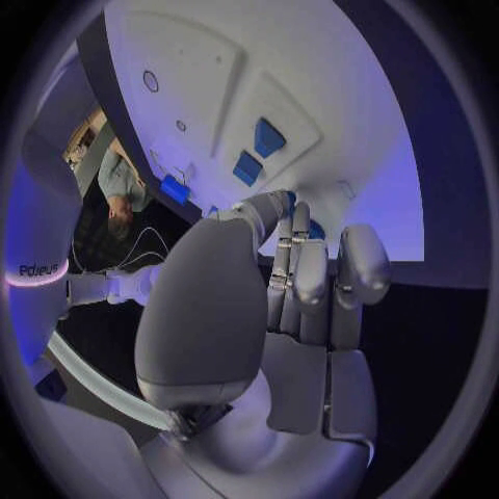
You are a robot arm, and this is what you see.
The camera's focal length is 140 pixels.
In the real world, how wide is the small blue block at x=269, y=139? A grasp on the small blue block at x=269, y=139 requires a jaw opening of about 0.018 m.
Work out how far the small blue block at x=269, y=139 is from the camera's viewpoint. Relative to the camera, the small blue block at x=269, y=139 sits at a depth of 0.084 m.
